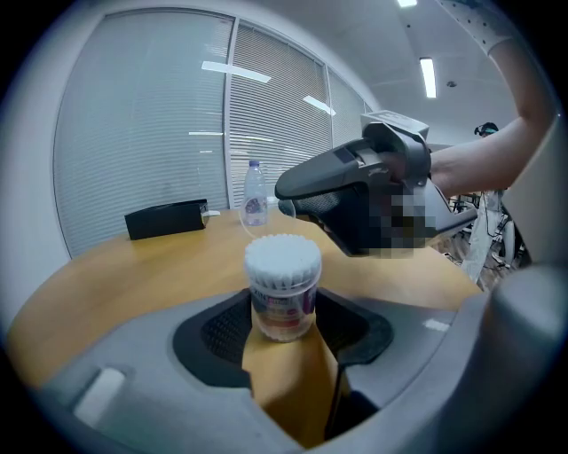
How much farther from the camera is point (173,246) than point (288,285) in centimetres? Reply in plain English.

Roughly 19.9 centimetres farther from the camera.

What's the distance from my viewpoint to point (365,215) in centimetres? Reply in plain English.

12.2 centimetres from the camera.

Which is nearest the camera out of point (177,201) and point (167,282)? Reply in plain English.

Point (167,282) is the nearer one.

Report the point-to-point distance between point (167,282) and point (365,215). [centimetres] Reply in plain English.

That's roughly 26.9 centimetres.

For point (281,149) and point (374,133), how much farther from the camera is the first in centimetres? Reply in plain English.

Close to 86.7 centimetres.

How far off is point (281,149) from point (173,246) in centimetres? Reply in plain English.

Estimated: 98.3 centimetres.

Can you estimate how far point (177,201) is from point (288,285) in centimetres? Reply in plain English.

Roughly 83.7 centimetres in a straight line.

